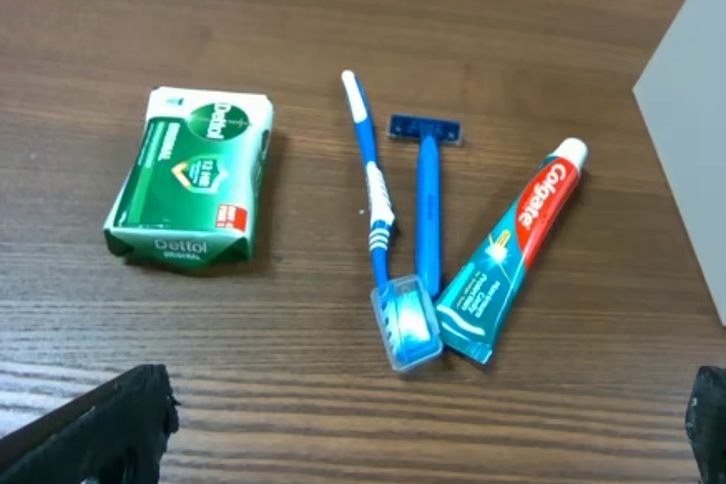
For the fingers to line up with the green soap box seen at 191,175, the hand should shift 10.3 centimetres to the left.
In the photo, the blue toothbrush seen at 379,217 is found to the left of the gripper.
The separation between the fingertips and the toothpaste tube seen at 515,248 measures 16.3 centimetres.
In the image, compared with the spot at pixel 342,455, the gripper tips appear higher.
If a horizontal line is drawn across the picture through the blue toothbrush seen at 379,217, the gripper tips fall below it.
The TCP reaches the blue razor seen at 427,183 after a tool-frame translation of 0.3 centimetres to the left, 4.0 centimetres down and 17.9 centimetres forward.
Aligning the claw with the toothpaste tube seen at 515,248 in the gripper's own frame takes 3.8 centimetres to the right and 5.9 centimetres down.
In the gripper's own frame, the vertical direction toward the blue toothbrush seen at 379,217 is down.
